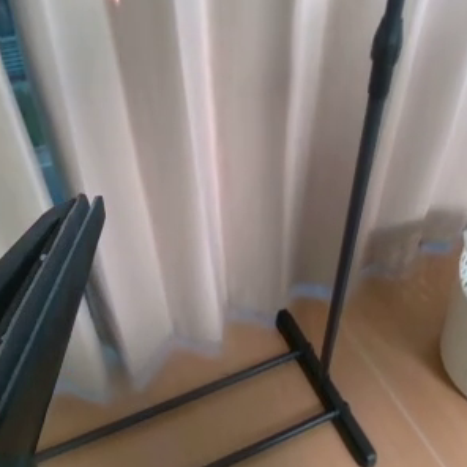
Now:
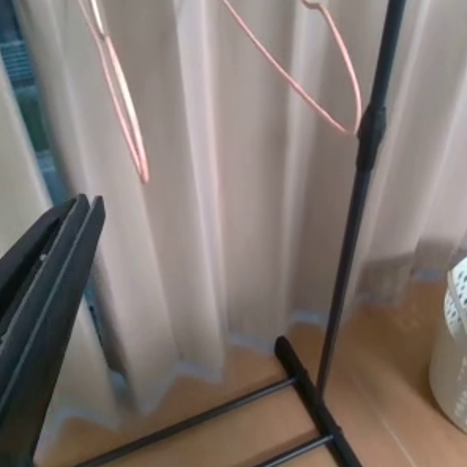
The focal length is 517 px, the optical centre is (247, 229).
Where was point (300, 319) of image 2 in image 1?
[303, 292]
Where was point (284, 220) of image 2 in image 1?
[287, 174]
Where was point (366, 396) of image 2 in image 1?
[374, 371]
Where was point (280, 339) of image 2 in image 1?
[281, 313]
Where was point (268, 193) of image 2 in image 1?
[270, 143]
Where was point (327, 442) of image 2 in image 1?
[333, 418]
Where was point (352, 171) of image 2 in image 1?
[360, 123]
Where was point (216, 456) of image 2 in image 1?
[215, 433]
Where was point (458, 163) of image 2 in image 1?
out of view
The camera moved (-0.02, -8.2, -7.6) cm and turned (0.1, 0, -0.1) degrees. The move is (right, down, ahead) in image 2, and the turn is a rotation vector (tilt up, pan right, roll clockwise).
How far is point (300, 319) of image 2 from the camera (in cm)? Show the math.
In image 1: (303, 292)
Lens distortion: small
With the camera's turn undone = (303, 292) rotated by (-0.1, 0, 0.1) degrees = (303, 293)
Disparity in y = 293 - 319 = -26 px
Pixels from centre = 293 - 229 = 64 px
Depth = (focal length * move down - pixels from centre * move ahead) / disparity = (517 * (-8.2) - 64 * (-7.6)) / (-26) = (-4239.4 - (-486.4)) / (-26) = -3753 / (-26) = 144.3 cm
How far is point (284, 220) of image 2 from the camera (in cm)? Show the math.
In image 1: (287, 174)
Lens distortion: small
With the camera's turn undone = (287, 174) rotated by (-0.1, 0, 0.1) degrees = (287, 175)
Disparity in y = 175 - 220 = -45 px
Pixels from centre = 175 - 229 = -54 px
Depth = (focal length * move down - pixels from centre * move ahead) / disparity = (517 * (-8.2) - (-54) * (-7.6)) / (-45) = (-4239.4 - 410.4) / (-45) = -4649.8 / (-45) = 103.3 cm
